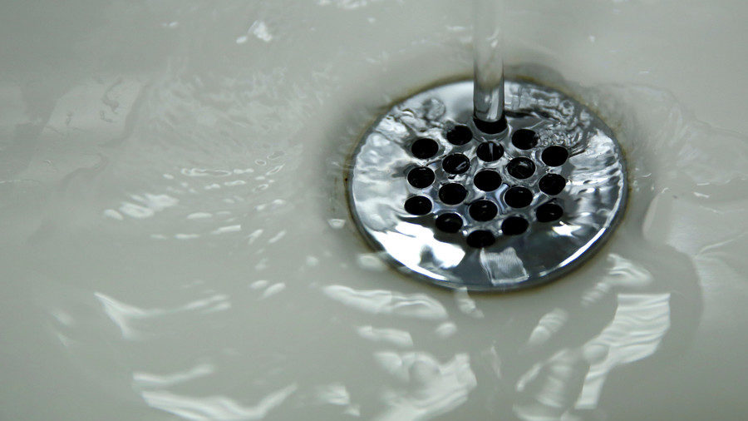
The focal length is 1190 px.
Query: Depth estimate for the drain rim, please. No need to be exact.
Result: 0.27 metres
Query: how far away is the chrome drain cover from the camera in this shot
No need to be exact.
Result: 0.27 metres
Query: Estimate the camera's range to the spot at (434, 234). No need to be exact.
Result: 0.27 metres
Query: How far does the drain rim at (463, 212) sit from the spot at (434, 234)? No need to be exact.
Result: 0.01 metres
